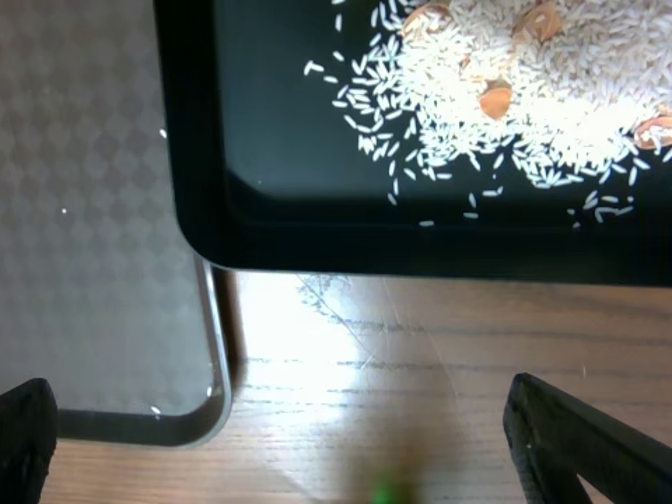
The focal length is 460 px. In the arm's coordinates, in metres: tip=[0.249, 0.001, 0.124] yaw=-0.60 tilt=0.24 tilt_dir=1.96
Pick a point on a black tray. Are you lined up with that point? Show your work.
Black tray: at (283, 209)
Where the gripper would land: (324, 254)
Error right in the image ≈ -0.024 m
Error up in the image ≈ 0.015 m
Image right, in the arm's axes = (cos(yaw), sin(yaw)) = (cos(-0.60), sin(-0.60)) = (0.825, -0.565)
Image up, in the arm's axes = (-sin(yaw), cos(yaw)) = (0.565, 0.825)
Move = error right · image right + error up · image up = -0.024 · (0.825, -0.565) + 0.015 · (0.565, 0.825) = (-0.011, 0.026) m
New position = tip + move = (0.249, 0.001) + (-0.011, 0.026) = (0.238, 0.027) m
Length of the move = √((-0.011)² + 0.026²) = 0.028 m
Lined up (within 0.02 m)? 0.028 ≥ 0.02, so no
